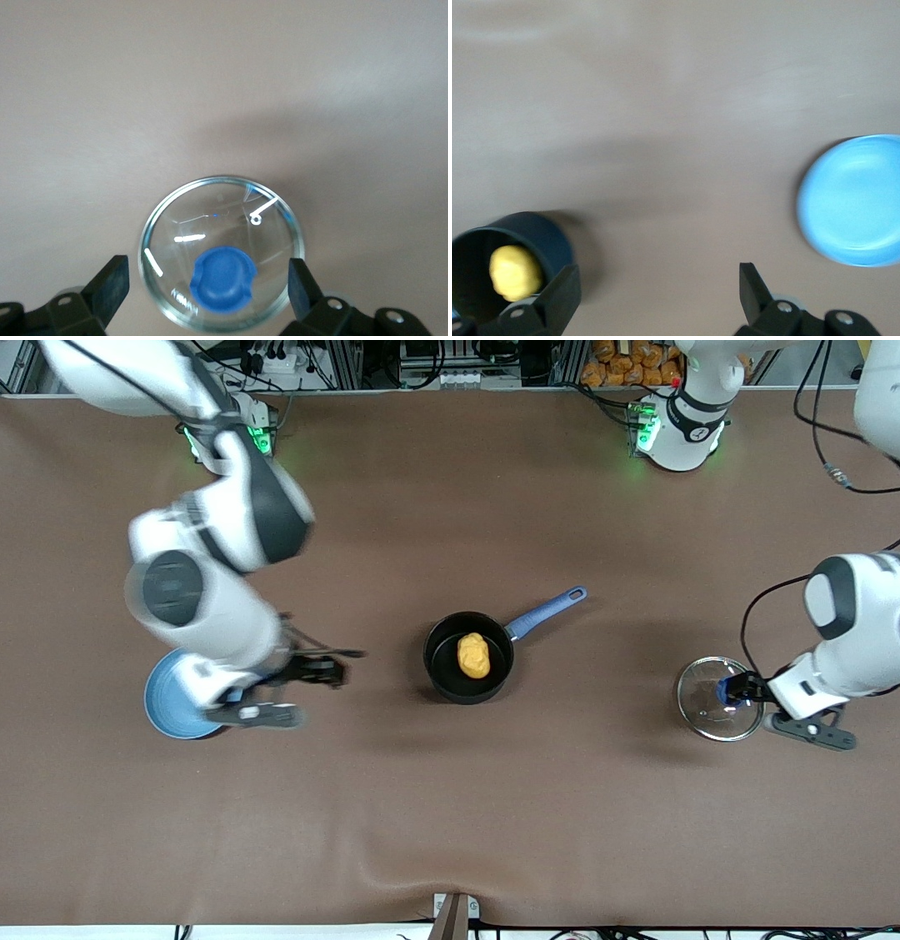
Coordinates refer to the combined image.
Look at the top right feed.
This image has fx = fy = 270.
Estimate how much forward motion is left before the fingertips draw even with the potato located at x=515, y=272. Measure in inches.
approximately 8.9 inches
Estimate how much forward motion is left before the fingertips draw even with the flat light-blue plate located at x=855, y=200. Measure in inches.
approximately 9.3 inches
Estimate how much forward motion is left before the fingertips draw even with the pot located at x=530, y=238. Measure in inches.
approximately 7.7 inches
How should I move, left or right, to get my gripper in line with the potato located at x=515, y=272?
left
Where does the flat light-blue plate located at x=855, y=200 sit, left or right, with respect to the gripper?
right
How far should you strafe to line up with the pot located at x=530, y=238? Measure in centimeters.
18.7 centimeters to the left
